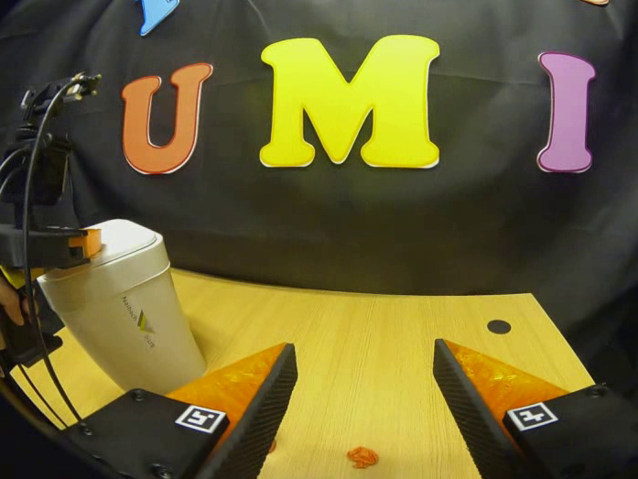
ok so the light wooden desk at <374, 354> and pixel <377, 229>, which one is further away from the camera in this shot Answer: My answer is pixel <377, 229>.
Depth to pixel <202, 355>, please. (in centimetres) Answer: Estimated at 50.2 cm.
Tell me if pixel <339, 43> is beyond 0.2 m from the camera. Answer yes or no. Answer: yes
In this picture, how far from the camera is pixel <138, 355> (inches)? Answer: It's 13.5 in away.
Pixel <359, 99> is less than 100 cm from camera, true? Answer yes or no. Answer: yes
